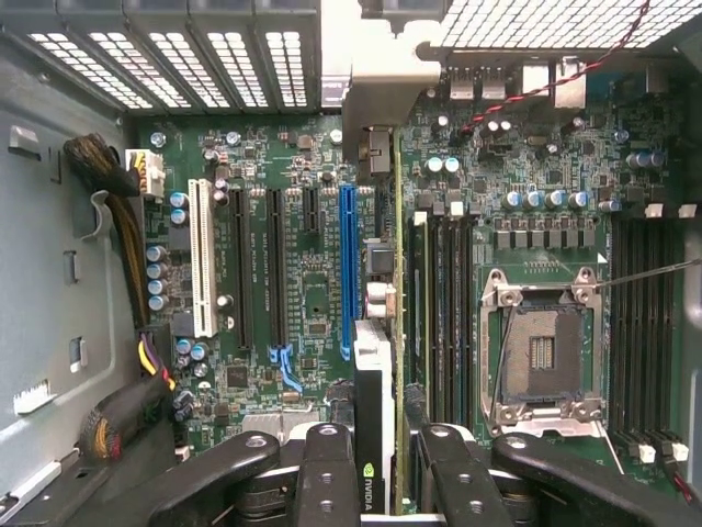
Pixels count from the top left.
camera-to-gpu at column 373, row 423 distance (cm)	12
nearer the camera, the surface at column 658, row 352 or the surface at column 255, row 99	surface at column 255, row 99
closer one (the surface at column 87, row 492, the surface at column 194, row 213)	surface at column 87, row 492
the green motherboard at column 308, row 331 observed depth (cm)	25
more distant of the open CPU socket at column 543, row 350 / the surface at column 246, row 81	open CPU socket at column 543, row 350
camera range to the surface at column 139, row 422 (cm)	20
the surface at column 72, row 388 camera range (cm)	19
